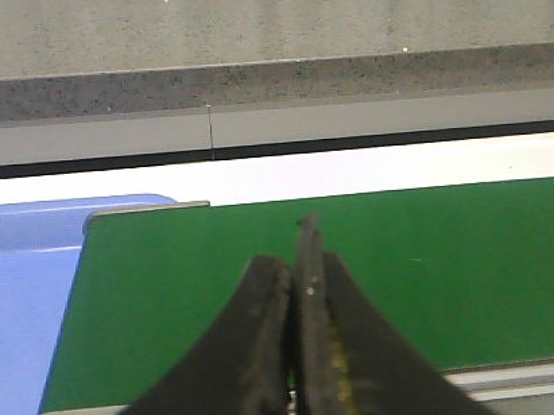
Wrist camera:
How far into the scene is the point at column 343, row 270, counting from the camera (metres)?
approximately 0.105 metres

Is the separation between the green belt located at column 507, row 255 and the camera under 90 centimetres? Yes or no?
yes

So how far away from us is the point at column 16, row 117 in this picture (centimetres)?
approximately 57.4 centimetres

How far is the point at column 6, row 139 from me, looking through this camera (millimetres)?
approximately 591 millimetres

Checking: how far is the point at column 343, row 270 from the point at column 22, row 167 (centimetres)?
approximately 56.2 centimetres

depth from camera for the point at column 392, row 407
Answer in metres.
approximately 0.068 metres

